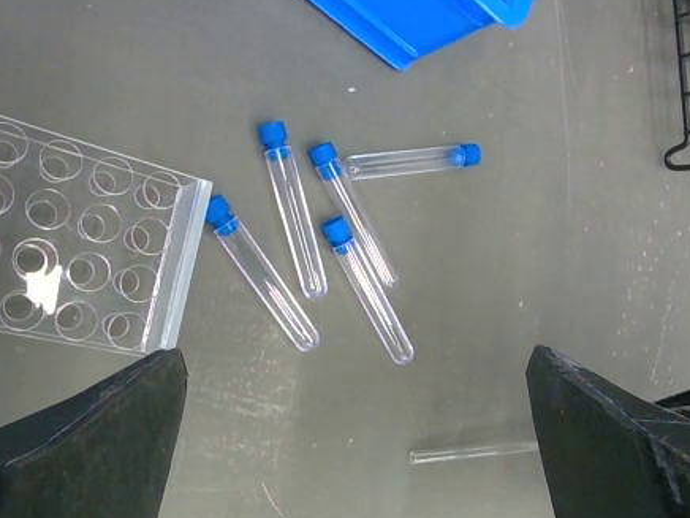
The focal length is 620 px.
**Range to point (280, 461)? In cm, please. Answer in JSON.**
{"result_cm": 30.3}

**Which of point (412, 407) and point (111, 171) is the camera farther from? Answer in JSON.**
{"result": "point (412, 407)"}

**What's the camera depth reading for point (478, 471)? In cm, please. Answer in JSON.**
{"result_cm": 36.7}

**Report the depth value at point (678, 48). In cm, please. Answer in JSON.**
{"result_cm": 46.3}

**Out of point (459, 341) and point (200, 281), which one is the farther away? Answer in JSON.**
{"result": "point (459, 341)"}

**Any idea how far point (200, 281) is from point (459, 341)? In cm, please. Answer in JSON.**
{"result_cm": 15.8}

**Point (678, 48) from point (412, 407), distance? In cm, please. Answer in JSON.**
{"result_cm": 34.3}

